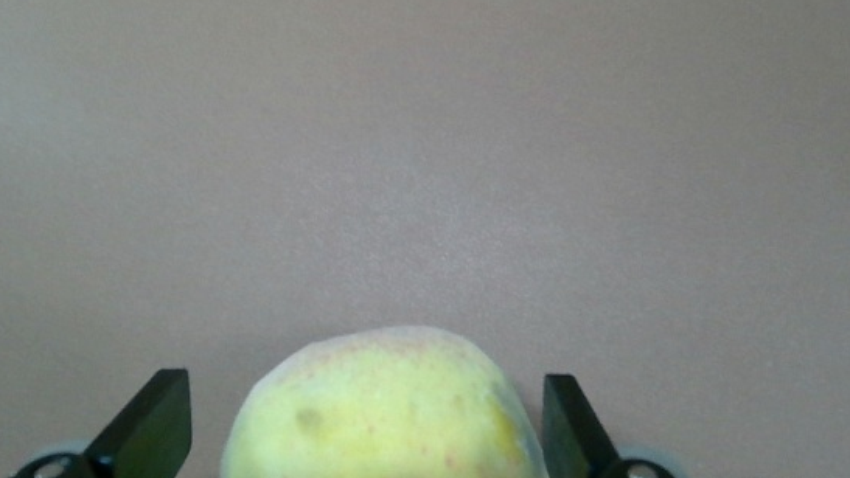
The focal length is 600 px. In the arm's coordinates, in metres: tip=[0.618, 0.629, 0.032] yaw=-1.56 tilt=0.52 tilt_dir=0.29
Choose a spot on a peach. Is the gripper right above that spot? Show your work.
Peach: at (384, 438)
Spot straight below the gripper: (371, 387)
Error right in the image ≈ 0.008 m
Error up in the image ≈ -0.012 m
Image right, in the arm's axes = (cos(yaw), sin(yaw)) = (cos(-1.56), sin(-1.56)) = (0.011, -1.000)
Image up, in the arm's axes = (-sin(yaw), cos(yaw)) = (1.000, 0.011)
Move = error right × image right + error up × image up = 0.008 × (0.011, -1.000) + (-0.012) × (1.000, 0.011) = (-0.012, -0.008) m
Target = tip + move = (0.618, 0.629) + (-0.012, -0.008) = (0.606, 0.621) m
Length of the move = √((-0.012)² + (-0.008)²) = 0.014 m
Lined up (within 0.02 m)? 0.014 < 0.02, so yes
